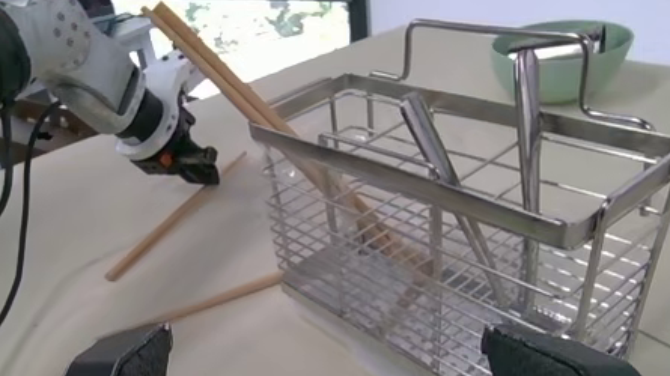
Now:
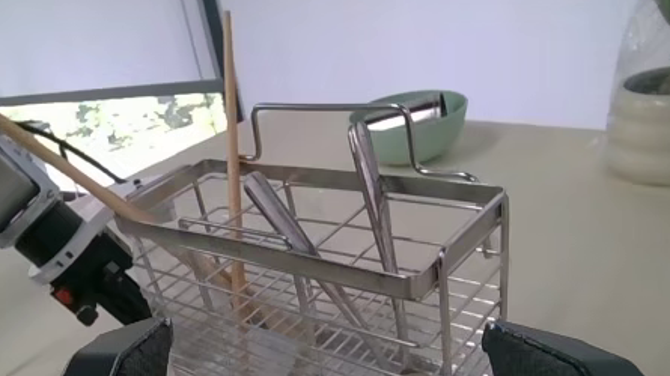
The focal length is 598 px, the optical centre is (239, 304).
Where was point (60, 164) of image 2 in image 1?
[204, 64]
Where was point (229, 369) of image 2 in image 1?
[339, 290]
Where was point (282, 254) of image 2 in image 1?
[427, 184]
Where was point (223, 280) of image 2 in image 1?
[352, 201]
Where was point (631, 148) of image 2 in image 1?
out of view
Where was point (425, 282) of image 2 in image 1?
[580, 231]
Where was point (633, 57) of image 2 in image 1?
out of view
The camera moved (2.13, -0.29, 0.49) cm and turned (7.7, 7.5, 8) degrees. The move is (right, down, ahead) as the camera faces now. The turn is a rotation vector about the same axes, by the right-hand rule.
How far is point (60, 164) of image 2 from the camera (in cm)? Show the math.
In image 1: (204, 64)
Lens distortion: small
Without the rotation = (204, 64) rotated by (-7.7, -7.5, -8) degrees = (101, 162)
Disparity in x = 101 - 60 = 41 px
Pixels from centre = 101 - 239 = -138 px
Depth = (focal length * move right - pixels from centre * move ahead) / disparity = (598 * 2.13 - (-138) * 0.49) / 41 = (1273.74 - (-67.62)) / 41 = 1341.36 / 41 = 32.7 cm
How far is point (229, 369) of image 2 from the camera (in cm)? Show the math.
In image 1: (339, 290)
Lens distortion: small
Without the rotation = (339, 290) rotated by (-7.7, -7.5, -8) degrees = (263, 362)
Disparity in x = 263 - 229 = 34 px
Pixels from centre = 263 - 239 = 24 px
Depth = (focal length * move right - pixels from centre * move ahead) / disparity = (598 * 2.13 - 24 * 0.49) / 34 = (1273.74 - 11.76) / 34 = 1261.98 / 34 = 37.1 cm
